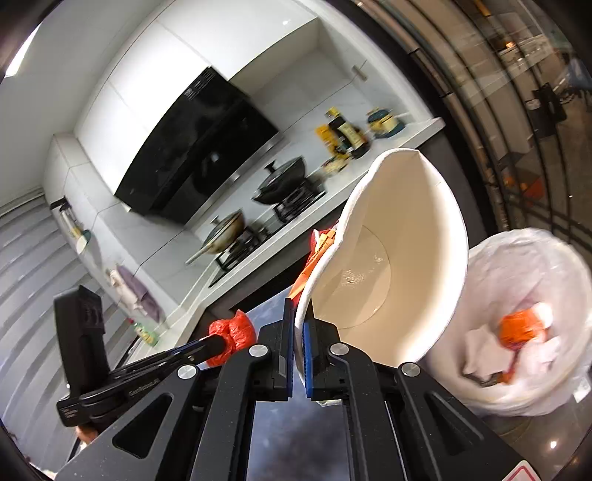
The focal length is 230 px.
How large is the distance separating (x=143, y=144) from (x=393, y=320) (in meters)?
1.250

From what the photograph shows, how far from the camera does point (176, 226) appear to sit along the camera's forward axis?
4.566 ft

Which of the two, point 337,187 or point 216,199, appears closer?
point 337,187

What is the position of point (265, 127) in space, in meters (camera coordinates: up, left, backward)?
(0.662, 0.177, -1.125)

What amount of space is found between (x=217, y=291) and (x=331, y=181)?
70.9cm

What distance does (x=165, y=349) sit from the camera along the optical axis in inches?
32.54

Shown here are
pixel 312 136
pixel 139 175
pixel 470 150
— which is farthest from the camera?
pixel 312 136

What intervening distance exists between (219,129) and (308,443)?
1247 mm

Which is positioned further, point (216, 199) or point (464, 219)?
point (216, 199)

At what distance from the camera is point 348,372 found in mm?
66

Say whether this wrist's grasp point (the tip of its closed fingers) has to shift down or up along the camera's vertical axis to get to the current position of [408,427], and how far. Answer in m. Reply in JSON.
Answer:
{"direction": "down", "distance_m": 0.019}

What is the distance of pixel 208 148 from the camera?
111.0 cm

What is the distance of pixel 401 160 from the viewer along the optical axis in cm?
13.0

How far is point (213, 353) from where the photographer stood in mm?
176

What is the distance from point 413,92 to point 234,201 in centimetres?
118.2

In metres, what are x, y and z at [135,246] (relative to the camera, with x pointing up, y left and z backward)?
(0.011, 0.872, -1.012)

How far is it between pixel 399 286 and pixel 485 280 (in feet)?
0.839

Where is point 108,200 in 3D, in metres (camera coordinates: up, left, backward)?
(0.275, 1.080, -0.965)

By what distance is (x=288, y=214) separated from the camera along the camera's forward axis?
3.453 ft

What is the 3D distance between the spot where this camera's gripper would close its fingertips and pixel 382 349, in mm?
72

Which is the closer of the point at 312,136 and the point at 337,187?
the point at 337,187

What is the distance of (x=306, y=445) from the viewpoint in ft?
0.709

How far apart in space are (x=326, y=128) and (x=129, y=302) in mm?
1506

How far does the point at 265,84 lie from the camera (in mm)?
1097

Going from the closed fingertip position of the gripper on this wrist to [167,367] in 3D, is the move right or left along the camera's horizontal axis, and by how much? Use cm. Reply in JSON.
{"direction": "left", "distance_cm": 9.0}

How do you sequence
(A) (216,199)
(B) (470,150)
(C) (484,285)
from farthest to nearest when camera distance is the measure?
(A) (216,199) > (B) (470,150) > (C) (484,285)

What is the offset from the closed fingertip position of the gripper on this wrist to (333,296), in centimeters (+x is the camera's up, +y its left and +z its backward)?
(0.0, -2.6, -4.1)
